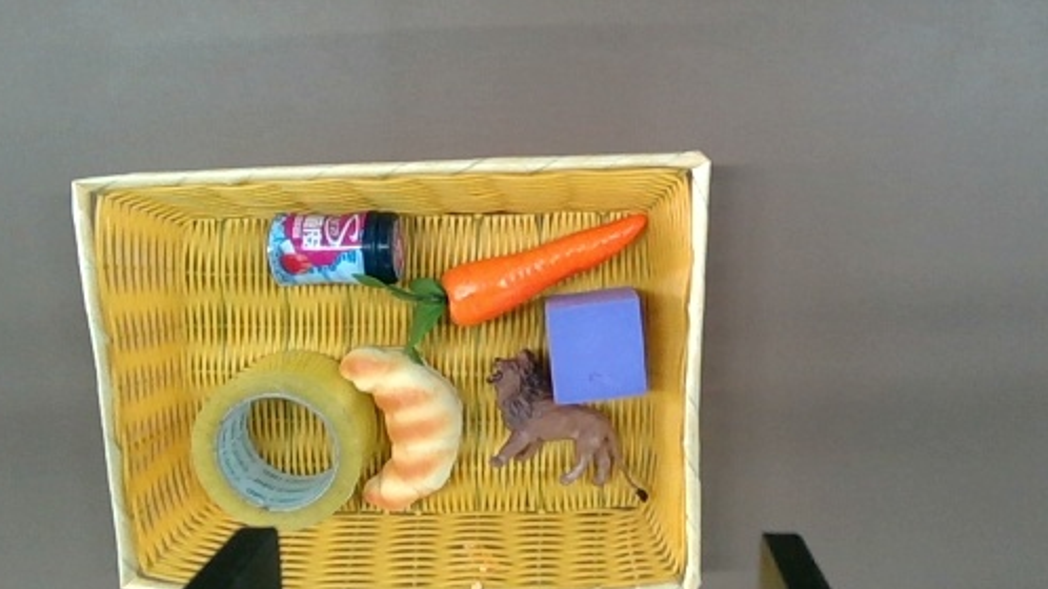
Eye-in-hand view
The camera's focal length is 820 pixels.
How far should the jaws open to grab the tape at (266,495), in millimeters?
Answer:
118 mm
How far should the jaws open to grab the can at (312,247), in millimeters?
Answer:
43 mm
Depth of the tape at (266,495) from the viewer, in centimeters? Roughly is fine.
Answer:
55 cm
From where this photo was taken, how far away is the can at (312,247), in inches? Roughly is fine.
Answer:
20 in
